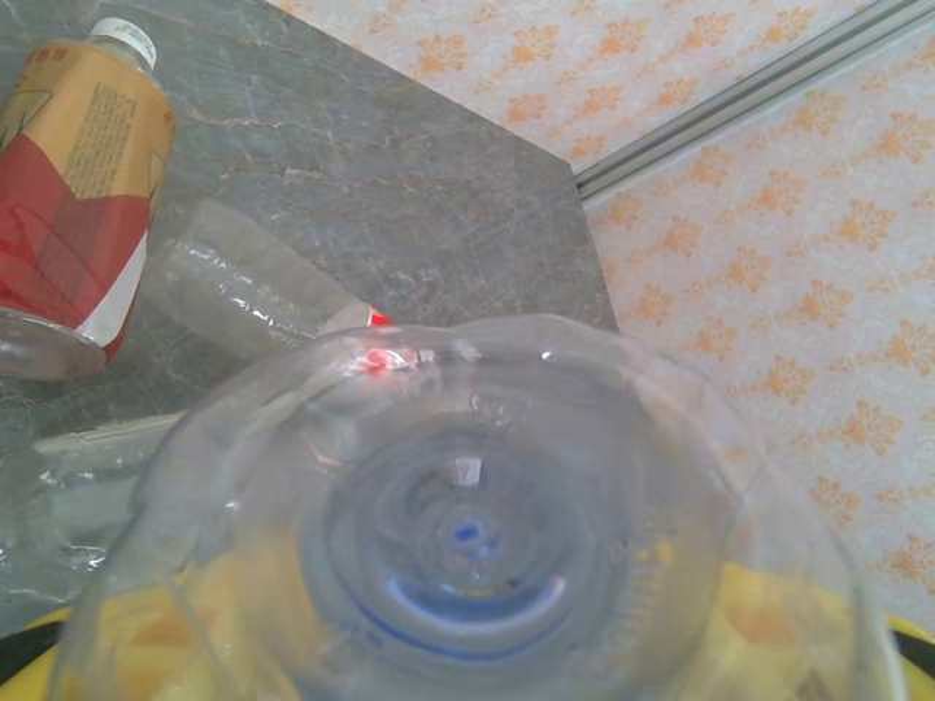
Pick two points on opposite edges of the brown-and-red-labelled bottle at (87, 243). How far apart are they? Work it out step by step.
Actual size ~ 15.1 cm
Edge pixels: (87, 38), (87, 373)
Size in pixels = 373 - 38 = 335 px
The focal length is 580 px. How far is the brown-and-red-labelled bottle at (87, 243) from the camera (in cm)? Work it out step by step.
Depth = focal length * actual size / size in pixels = 580 * 15.1 / 335 = 26.1 cm
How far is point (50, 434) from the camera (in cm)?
25.2
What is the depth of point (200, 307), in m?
0.29
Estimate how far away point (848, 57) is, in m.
0.63
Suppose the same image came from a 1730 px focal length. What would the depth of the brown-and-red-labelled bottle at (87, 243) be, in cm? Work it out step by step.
Depth = focal length * actual size / size in pixels = 1730 * 15.1 / 335 = 78.0 cm
